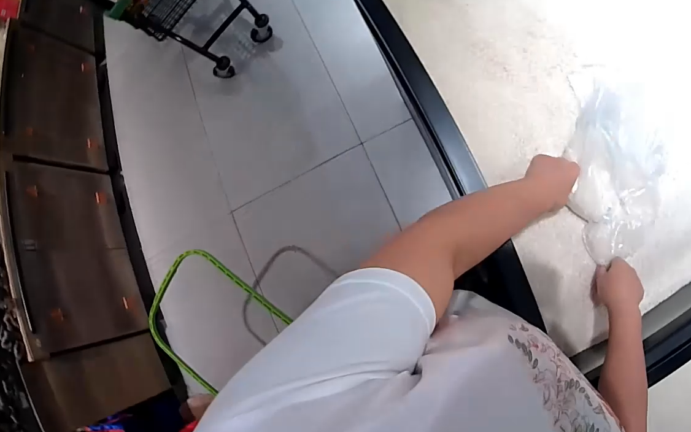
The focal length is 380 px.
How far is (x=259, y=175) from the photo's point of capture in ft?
4.651

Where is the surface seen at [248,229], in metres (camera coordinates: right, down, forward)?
(-0.376, 0.055, 1.443)

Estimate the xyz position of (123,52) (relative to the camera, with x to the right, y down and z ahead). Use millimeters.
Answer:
(-1212, -887, 1667)

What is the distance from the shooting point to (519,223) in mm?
385

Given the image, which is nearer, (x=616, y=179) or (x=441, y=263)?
(x=441, y=263)

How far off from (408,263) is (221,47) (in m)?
1.543

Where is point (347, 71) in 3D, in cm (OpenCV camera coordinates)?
(0.8, -53.8, 134.3)

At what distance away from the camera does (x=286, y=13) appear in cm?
143.7

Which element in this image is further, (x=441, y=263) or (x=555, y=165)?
(x=555, y=165)

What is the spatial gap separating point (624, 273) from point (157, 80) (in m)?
1.921

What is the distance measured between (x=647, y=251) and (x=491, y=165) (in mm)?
314

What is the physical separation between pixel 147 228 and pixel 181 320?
1.514 ft

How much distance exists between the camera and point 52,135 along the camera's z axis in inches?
48.48

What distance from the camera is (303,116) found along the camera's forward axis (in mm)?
1389

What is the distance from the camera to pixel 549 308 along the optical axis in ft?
1.711

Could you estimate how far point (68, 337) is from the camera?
1029 mm

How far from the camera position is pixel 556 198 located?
42.6 cm

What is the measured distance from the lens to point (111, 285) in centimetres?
136.7

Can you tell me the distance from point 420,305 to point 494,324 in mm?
57

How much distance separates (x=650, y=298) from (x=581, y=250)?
0.164 m
